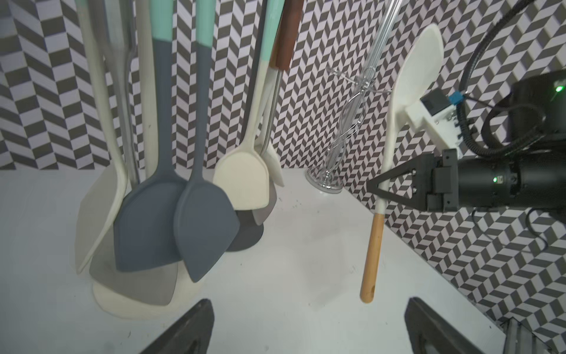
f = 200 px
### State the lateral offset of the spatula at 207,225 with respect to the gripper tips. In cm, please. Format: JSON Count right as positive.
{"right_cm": -11.6}

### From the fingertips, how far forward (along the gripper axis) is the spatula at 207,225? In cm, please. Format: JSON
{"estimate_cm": 14.0}

